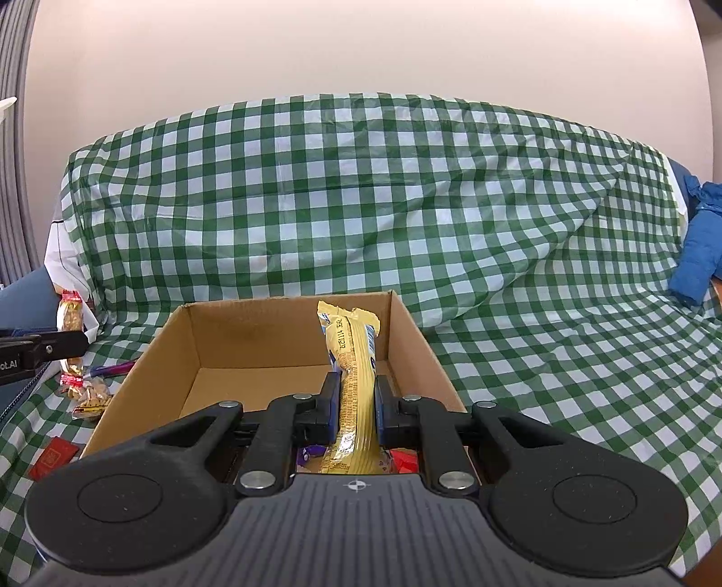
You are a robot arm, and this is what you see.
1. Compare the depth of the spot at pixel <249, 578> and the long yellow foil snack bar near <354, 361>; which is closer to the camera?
spot at pixel <249, 578>
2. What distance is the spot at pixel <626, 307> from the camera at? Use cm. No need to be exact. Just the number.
62
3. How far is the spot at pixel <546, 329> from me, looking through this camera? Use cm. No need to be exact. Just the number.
57
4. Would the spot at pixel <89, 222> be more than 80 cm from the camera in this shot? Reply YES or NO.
NO
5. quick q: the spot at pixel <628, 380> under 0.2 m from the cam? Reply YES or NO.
NO
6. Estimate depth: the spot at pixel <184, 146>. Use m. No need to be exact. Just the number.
0.58
